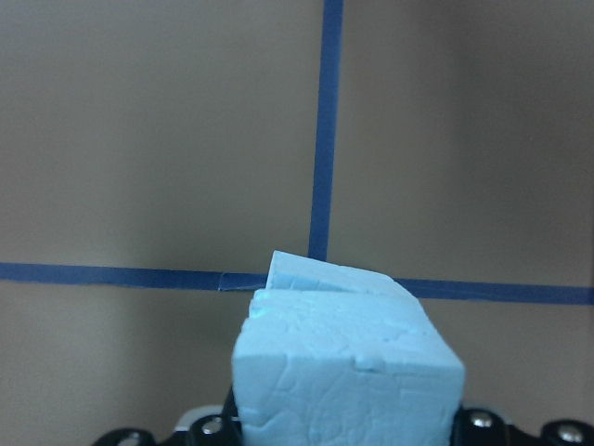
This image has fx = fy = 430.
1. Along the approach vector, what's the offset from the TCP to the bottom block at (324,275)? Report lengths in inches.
Roughly 1.9 in.
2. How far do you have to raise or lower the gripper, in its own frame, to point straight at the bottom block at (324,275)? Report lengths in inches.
You'd move 1.1 in up.
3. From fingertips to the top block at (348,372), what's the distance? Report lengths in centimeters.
4.0 cm in a straight line.
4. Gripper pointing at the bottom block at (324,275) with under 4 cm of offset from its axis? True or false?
true
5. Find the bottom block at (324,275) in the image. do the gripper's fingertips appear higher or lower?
The gripper's fingertips are lower in the image.
